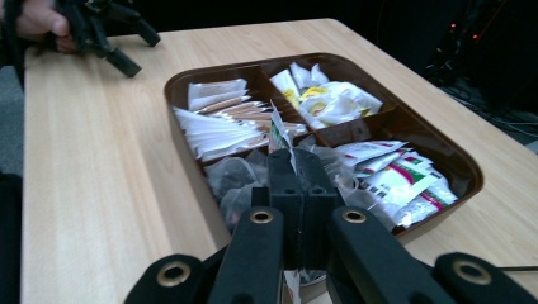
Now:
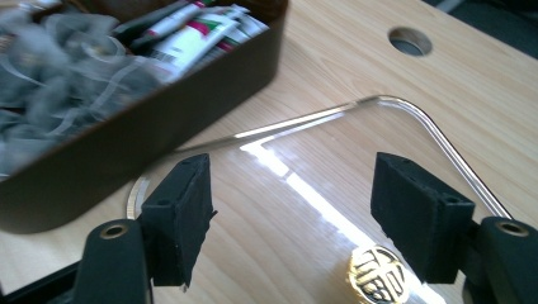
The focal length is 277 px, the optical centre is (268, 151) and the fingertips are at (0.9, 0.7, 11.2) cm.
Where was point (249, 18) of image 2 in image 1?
[434, 170]
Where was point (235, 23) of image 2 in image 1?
[435, 179]
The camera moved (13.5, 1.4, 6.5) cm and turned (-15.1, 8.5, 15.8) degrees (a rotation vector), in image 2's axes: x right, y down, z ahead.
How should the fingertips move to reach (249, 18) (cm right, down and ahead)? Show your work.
Match in image 1: (434, 170)
Lens distortion: small
With the camera's turn undone = (434, 170) rotated by (15.1, -8.5, -15.8) degrees = (377, 59)
Shift in x = 377 − 249 = 128 px
Pixels from centre = 377 − 268 = 109 px
Depth = (focal length × move right − pixels from centre × move ahead) ÷ shift = (277 × 13.5 − 109 × 6.5) ÷ 128 = (3739.5 − 708.5) ÷ 128 = 3031 ÷ 128 = 23.7 cm
Right of the camera = (x − centre x) × depth ÷ focal length = (249 − 268) × 23.7 ÷ 277 = -1.6 cm
Down from the camera = (y − centre y) × depth ÷ focal length = (18 − 151) × 23.7 ÷ 277 = -11.4 cm
Offset = (right, down, depth) − fingertips = (-1.6, -11.4, 23.7) − (0.9, 0.7, 11.2) = (-2.5, -12.1, 12.5) cm
Is that point where the fingertips would close? no
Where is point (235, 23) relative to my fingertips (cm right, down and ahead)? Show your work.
Match in image 1: (435, 179)
Lens distortion: small
With the camera's turn undone = (435, 179) rotated by (15.1, -8.5, -15.8) degrees = (379, 68)
Shift in x = 379 − 235 = 144 px
Pixels from centre = 379 − 268 = 111 px
Depth = (focal length × move right − pixels from centre × move ahead) ÷ shift = (277 × 13.5 − 111 × 6.5) ÷ 144 = (3739.5 − 721.5) ÷ 144 = 3018 ÷ 144 = 21.0 cm
Right of the camera = (x − centre x) × depth ÷ focal length = (235 − 268) × 21.0 ÷ 277 = -2.5 cm
Down from the camera = (y − centre y) × depth ÷ focal length = (23 − 151) × 21.0 ÷ 277 = -9.7 cm
Offset = (right, down, depth) − fingertips = (-2.5, -9.7, 21.0) − (0.9, 0.7, 11.2) = (-3.4, -10.4, 9.8) cm
Is that point where the fingertips would close? no
